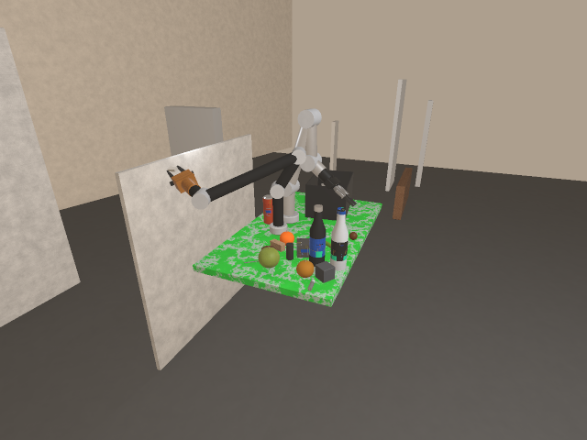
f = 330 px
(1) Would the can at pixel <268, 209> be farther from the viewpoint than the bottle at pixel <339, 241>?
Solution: yes
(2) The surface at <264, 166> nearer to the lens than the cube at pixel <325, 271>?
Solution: no
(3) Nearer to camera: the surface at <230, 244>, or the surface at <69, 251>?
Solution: surface at <230, 244>
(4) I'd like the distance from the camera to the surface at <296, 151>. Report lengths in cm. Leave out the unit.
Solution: 134
